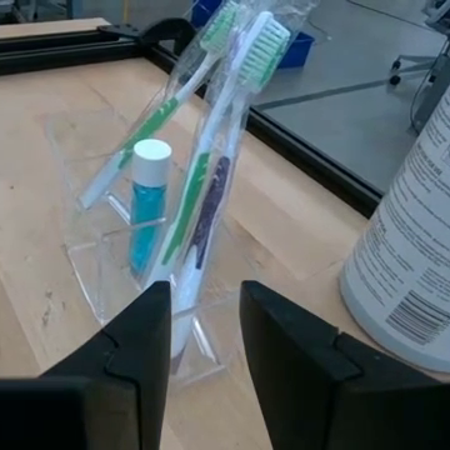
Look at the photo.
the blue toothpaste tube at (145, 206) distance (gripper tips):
5.5 inches
